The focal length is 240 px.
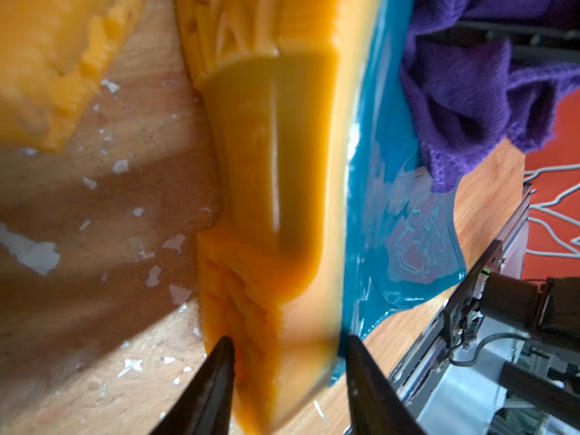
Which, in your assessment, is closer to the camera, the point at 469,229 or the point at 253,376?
the point at 253,376

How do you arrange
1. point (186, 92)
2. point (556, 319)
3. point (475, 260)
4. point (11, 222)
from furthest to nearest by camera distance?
point (475, 260) → point (556, 319) → point (186, 92) → point (11, 222)

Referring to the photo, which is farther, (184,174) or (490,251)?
(490,251)

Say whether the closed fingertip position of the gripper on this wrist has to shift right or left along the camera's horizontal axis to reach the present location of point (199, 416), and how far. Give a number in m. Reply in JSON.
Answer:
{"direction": "left", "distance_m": 0.021}

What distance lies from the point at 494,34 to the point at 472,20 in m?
0.012

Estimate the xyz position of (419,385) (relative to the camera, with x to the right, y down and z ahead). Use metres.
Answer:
(0.156, 0.190, 0.302)

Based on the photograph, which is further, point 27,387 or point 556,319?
point 556,319

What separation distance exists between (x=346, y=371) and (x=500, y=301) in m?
0.377

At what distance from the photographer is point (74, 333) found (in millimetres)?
90

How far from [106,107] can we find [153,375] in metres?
0.105

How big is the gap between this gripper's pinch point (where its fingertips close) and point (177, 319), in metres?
0.053

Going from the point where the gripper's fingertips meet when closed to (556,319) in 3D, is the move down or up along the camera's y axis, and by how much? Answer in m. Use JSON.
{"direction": "down", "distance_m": 0.064}

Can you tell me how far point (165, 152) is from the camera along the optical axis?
0.319ft

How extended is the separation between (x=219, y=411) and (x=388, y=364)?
226mm

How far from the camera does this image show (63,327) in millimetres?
88

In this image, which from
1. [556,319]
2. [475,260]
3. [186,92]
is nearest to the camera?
[186,92]

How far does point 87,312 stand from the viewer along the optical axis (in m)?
0.091

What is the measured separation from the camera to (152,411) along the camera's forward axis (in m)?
0.113

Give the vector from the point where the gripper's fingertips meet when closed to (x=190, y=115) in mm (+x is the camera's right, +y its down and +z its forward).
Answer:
(-41, -88, 3)

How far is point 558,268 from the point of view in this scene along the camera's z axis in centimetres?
54.9

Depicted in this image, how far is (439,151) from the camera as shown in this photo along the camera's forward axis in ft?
0.443

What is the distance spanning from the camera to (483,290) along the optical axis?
0.350m

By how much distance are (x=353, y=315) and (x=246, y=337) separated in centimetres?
3.9

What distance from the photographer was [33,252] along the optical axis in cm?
8.0

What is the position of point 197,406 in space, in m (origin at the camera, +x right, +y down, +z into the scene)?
(-0.023, 0.044, 0.062)

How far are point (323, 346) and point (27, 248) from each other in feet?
0.334

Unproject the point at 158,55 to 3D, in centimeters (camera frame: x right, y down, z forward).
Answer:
(-5.0, -5.7, 9.0)
